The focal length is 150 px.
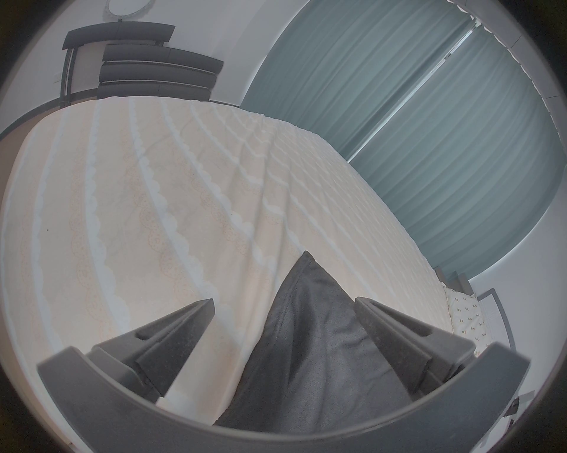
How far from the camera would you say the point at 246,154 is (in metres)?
0.299

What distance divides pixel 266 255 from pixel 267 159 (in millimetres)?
241

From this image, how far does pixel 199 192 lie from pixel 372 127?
148.7 centimetres

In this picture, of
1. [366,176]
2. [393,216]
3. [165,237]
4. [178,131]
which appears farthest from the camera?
[366,176]

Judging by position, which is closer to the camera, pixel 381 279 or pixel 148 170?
pixel 148 170

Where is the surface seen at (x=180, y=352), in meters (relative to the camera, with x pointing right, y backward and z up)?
(-0.050, -0.052, -0.062)

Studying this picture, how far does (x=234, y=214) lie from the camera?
195 mm

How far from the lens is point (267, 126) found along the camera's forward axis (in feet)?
1.615

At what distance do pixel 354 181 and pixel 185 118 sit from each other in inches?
30.46

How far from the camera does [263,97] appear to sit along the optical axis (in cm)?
148.9

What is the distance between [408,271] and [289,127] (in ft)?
2.717

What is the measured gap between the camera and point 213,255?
150 millimetres

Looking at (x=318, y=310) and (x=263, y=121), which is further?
(x=263, y=121)

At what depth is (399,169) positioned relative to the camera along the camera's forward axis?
1.078 m

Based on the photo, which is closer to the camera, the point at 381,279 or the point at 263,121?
the point at 381,279

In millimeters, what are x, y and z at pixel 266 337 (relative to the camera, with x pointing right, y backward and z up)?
(-15, -122, -103)

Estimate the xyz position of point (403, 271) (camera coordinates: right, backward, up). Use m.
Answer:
(0.427, -0.443, -0.159)

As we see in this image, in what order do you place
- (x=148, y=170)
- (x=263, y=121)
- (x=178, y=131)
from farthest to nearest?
(x=263, y=121), (x=178, y=131), (x=148, y=170)

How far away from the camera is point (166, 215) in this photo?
142mm

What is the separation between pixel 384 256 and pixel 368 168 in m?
1.139

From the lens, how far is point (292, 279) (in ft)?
0.600

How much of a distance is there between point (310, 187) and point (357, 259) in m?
0.204

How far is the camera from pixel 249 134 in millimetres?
379
